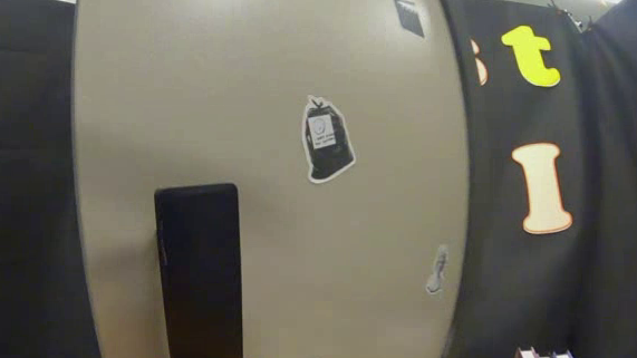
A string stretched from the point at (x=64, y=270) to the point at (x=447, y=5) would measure 46 inches.
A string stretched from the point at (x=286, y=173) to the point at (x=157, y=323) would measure 4 inches.
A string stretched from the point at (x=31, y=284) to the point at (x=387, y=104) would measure 42 inches.
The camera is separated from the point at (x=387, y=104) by 10 inches.
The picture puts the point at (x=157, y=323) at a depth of 5 inches.
